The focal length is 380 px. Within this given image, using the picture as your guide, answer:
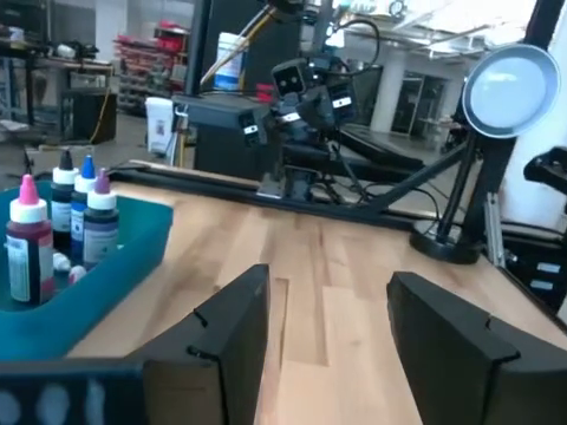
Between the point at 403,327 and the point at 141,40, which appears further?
the point at 141,40

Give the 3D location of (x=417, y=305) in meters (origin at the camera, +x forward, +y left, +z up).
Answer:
(0.085, -0.030, -0.021)

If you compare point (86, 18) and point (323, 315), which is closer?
point (323, 315)

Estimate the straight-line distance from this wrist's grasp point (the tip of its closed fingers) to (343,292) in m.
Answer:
0.30

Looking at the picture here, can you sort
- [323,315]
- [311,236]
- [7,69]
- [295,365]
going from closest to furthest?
[295,365] → [323,315] → [311,236] → [7,69]

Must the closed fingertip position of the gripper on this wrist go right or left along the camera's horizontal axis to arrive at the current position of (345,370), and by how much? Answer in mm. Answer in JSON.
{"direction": "right", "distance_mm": 35}

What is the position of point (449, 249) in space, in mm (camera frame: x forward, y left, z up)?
(498, -220, -49)

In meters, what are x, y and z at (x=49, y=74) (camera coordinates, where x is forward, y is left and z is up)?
(3.039, 1.828, 1.075)

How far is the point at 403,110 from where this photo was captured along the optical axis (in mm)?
3183

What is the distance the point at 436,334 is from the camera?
0.08 meters

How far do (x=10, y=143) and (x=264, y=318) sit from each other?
126.22 inches

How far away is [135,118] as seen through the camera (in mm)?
3774

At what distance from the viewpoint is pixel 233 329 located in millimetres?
68

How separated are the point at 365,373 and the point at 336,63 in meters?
0.41

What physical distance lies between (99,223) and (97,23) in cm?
385.4

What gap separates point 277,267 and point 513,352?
0.36 m

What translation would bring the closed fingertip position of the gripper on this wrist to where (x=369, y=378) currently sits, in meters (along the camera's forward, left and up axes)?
(0.186, -0.053, -0.110)

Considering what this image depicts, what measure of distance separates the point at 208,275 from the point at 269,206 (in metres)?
0.21

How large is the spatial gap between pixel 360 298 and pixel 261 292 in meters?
0.32

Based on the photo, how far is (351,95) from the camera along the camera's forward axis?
1.780ft

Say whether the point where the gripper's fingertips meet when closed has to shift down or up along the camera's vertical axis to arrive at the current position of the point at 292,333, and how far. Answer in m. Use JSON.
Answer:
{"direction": "down", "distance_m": 0.084}

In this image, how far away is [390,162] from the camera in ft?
2.43

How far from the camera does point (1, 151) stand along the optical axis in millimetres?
2504

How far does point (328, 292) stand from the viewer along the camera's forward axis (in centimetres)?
39.2

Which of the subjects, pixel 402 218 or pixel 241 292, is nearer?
pixel 241 292

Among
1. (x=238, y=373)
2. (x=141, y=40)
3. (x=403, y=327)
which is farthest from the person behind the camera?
(x=141, y=40)

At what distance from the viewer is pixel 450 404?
72 millimetres
